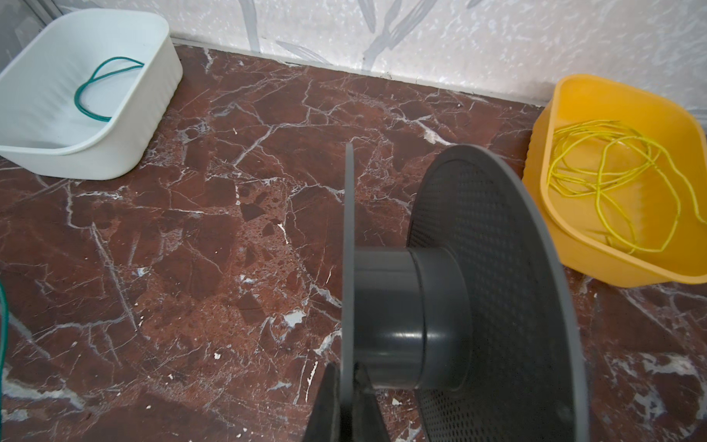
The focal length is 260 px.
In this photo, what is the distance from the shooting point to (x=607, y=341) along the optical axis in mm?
274

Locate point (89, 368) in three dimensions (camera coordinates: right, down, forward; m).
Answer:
(-0.247, 0.129, 0.229)

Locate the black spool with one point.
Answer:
(390, 312)

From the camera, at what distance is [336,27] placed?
1.381ft

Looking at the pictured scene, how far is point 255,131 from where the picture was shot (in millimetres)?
366

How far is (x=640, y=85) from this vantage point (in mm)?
420

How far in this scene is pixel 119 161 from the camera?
0.299 metres

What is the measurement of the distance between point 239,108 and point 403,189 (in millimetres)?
266

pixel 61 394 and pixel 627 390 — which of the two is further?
pixel 627 390

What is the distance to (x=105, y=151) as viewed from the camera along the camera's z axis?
0.916ft

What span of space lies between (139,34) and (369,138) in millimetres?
373

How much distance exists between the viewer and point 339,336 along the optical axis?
0.257 m

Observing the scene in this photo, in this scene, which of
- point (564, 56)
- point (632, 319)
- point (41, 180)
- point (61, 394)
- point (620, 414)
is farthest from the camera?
point (564, 56)

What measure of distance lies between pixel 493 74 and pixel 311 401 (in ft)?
1.668

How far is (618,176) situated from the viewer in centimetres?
35.8

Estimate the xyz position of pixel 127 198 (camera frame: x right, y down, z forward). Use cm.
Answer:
(-27.7, -2.6, 30.7)

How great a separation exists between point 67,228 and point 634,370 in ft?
2.037

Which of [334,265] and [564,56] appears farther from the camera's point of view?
[564,56]
